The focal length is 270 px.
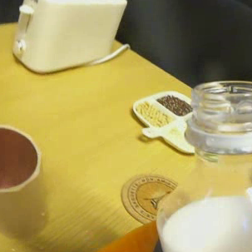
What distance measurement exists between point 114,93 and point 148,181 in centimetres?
25.4

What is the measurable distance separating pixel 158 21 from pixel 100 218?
63.6 centimetres

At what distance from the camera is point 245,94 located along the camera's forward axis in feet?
0.256

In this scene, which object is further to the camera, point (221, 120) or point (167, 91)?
point (167, 91)

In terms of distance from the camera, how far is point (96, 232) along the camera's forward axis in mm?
272

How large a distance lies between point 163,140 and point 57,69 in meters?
0.274

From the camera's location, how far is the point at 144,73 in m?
0.659

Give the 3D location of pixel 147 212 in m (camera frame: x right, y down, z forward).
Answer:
(0.018, 0.114, 0.303)

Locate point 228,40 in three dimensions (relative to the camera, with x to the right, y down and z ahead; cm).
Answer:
(25.3, -25.1, 62.9)

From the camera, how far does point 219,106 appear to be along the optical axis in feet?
0.266

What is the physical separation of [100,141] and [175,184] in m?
0.133

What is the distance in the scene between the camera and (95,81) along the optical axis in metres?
0.567

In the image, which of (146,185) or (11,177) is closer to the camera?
(11,177)

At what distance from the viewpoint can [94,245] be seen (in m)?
0.258

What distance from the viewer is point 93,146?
1.313 ft

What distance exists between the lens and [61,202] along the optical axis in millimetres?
298

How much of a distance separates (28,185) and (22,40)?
376mm

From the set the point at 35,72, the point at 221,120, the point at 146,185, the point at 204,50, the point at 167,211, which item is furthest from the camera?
the point at 204,50

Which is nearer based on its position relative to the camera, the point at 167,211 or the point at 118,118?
the point at 167,211

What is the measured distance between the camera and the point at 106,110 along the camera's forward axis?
0.489 meters

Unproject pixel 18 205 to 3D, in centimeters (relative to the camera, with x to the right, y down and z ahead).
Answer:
(-9.6, 7.3, 20.6)

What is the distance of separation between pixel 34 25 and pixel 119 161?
1.002 ft

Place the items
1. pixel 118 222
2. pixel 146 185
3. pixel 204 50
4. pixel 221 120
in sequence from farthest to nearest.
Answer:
pixel 204 50
pixel 146 185
pixel 118 222
pixel 221 120
